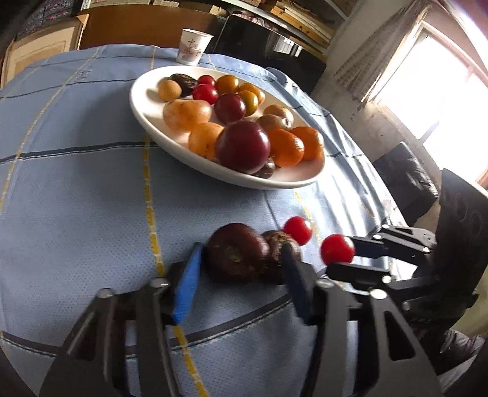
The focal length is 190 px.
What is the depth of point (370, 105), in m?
1.095
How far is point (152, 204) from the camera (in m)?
0.130
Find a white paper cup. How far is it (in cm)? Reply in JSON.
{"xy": [190, 44], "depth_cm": 28.9}
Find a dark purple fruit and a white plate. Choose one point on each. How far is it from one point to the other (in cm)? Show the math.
Dark purple fruit: pixel (238, 251), depth ≈ 11.0 cm
White plate: pixel (146, 105), depth ≈ 15.9 cm
Gap in the image plane ≈ 16.2 cm
Depth gap = 15.9 - 11.0 = 4.9 cm
Total distance = sqrt(gap in the image plane^2 + depth gap^2) = sqrt(16.2^2 + 4.9^2) = 16.9 cm
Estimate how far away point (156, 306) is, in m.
0.060
